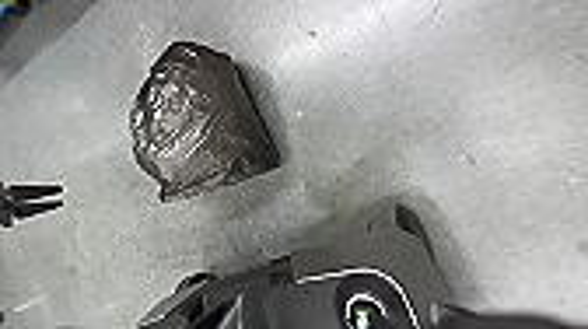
Question: Any idea how wide the black trash bag is? Give it in mm. Roughly is fine. Just the number.
Answer: 266

Question: How far away does the black trash bag sit from the point where this was shot? Give it in mm. Roughly is fine. Just the number.
Answer: 647

